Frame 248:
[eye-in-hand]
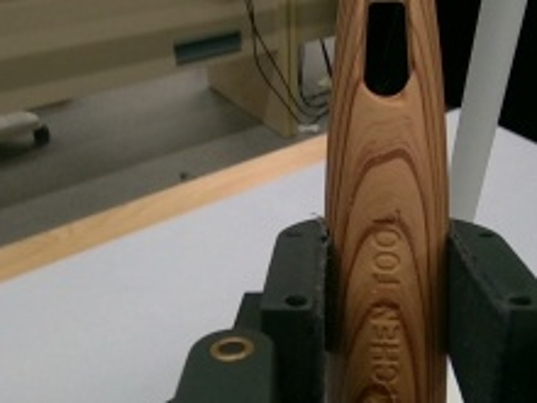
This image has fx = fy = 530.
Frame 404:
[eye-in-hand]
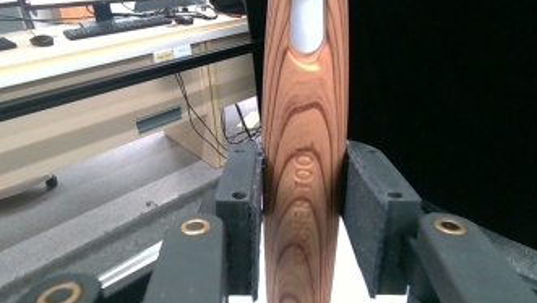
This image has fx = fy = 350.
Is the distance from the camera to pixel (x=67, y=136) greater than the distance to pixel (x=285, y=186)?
Yes
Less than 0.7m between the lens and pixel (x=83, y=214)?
No
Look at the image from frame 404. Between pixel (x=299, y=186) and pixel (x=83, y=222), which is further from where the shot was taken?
pixel (x=83, y=222)
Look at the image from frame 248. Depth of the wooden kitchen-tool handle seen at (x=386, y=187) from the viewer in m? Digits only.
0.09
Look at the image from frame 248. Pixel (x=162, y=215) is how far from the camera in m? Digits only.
0.54
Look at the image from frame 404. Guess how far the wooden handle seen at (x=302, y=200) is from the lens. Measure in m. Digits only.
0.10
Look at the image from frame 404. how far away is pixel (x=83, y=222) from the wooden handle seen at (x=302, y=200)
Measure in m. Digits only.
1.68
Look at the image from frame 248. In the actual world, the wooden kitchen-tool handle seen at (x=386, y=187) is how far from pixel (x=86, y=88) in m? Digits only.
1.49
